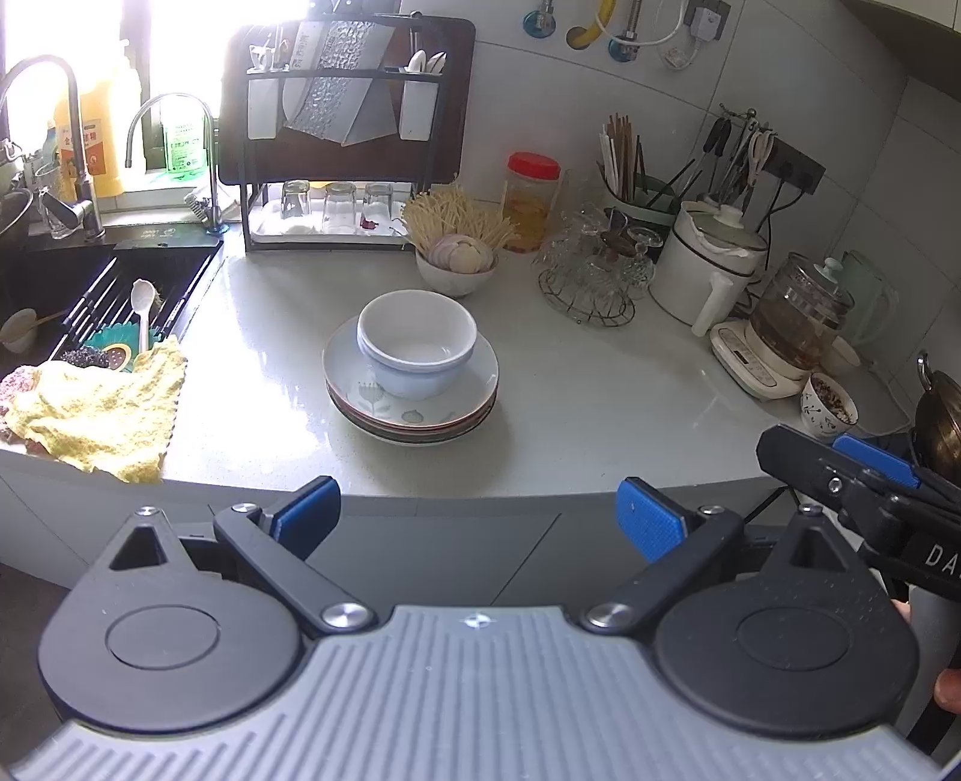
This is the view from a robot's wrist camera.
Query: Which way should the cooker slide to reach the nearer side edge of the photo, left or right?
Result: right
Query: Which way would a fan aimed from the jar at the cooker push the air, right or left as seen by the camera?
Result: right
